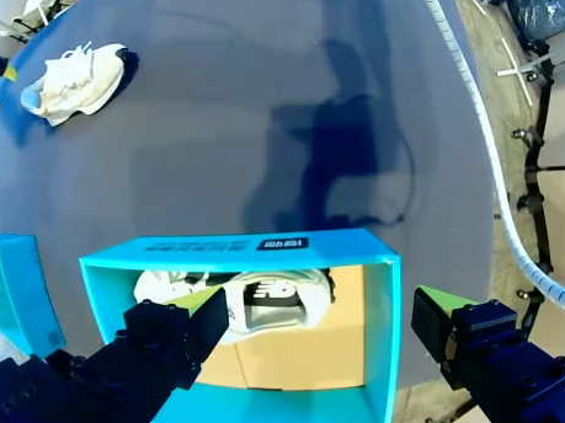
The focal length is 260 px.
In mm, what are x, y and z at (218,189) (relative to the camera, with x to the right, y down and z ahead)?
(-93, -30, 370)

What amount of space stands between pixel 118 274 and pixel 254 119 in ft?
1.01

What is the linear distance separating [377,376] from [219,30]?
0.58 meters

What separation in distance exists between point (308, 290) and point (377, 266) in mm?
83

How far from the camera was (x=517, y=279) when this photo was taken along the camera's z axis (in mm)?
1080

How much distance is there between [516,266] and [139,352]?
178.4cm

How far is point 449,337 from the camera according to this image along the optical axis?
7.3 cm

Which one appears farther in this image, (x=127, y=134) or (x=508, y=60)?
(x=508, y=60)

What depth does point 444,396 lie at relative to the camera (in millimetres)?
1185

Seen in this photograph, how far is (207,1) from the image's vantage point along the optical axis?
341 mm

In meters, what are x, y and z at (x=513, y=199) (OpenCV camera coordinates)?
(1.296, -0.038, 1.042)

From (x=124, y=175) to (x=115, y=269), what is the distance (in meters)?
0.16

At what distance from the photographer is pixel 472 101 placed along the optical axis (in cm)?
31.4

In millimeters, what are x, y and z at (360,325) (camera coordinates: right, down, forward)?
(115, 180, 367)

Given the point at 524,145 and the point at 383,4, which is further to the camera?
the point at 524,145

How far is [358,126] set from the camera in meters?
0.34

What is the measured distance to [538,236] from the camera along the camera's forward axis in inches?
41.04

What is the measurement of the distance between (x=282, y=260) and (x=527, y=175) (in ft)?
5.32

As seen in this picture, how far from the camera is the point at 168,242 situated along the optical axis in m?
0.34

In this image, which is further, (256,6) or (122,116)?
(122,116)

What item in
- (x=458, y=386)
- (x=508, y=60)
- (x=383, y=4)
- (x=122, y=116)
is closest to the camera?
(x=458, y=386)

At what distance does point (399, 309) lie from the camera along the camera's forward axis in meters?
0.22

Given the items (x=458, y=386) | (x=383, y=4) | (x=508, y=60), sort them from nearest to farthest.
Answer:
(x=458, y=386)
(x=383, y=4)
(x=508, y=60)
